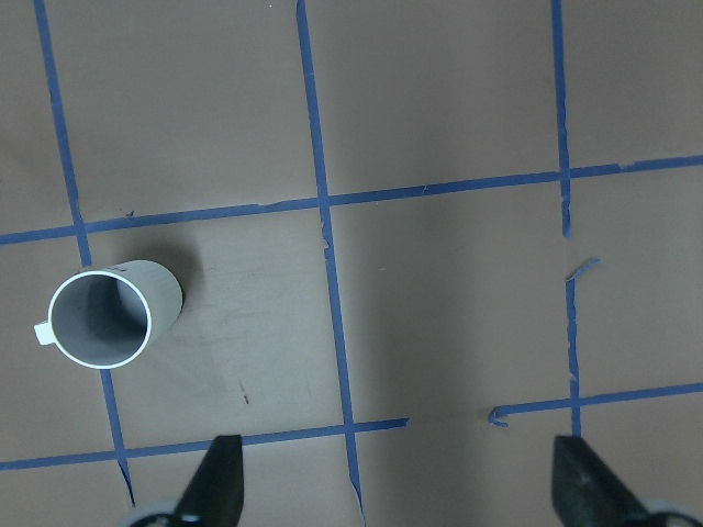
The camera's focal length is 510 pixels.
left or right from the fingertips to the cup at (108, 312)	left
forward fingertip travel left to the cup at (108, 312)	33.9 centimeters
